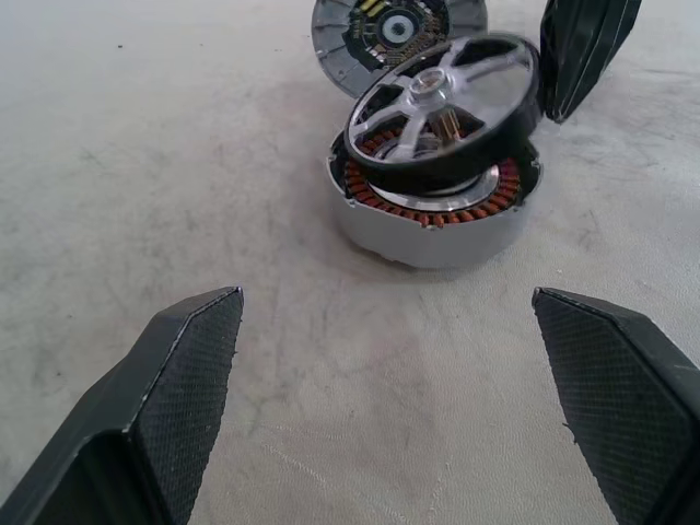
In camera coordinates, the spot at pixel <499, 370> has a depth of 15.2 centimetres.
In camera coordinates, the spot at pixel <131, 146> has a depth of 23.2 centimetres.
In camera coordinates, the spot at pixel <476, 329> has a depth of 16.2 centimetres.
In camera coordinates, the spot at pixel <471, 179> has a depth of 16.1 centimetres.
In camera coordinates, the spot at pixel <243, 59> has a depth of 29.7 centimetres.
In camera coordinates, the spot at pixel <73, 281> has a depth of 17.4 centimetres.
